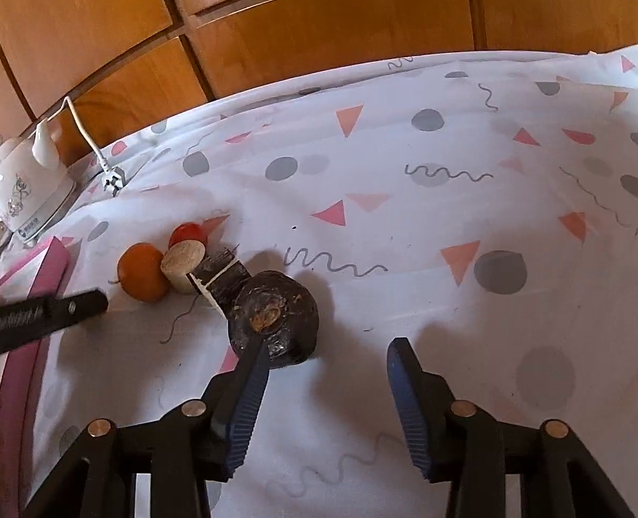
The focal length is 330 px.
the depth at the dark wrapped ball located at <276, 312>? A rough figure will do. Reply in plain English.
The distance between the camera and the dark wrapped ball located at <276, 312> comes out to 15 cm.
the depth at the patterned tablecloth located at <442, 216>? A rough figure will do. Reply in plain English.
The distance between the camera and the patterned tablecloth located at <442, 216> comes out to 20 cm.
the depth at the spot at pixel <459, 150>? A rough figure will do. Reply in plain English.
The distance between the camera and the spot at pixel <459, 150> comes out to 24 cm.
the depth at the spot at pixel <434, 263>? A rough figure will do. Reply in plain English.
The distance between the camera and the spot at pixel <434, 263> comes out to 17 cm.
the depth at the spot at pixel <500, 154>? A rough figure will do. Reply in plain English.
The distance between the camera and the spot at pixel <500, 154> comes out to 23 cm.
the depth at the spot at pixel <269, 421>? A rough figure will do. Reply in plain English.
The distance between the camera and the spot at pixel <269, 421> comes out to 14 cm.
